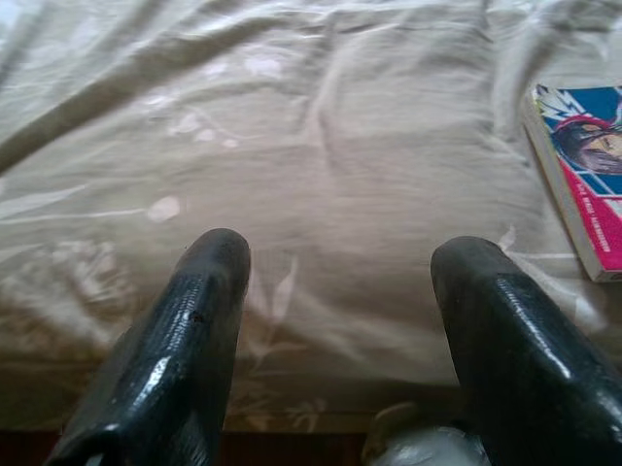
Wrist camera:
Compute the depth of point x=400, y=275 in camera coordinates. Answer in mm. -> 243 mm
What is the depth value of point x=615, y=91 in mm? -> 284 mm
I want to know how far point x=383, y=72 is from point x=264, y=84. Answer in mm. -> 97 mm
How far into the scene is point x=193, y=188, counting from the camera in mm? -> 273 mm
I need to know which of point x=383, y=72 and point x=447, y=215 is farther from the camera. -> point x=383, y=72
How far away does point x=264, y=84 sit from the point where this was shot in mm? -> 318 mm
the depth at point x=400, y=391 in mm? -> 259 mm
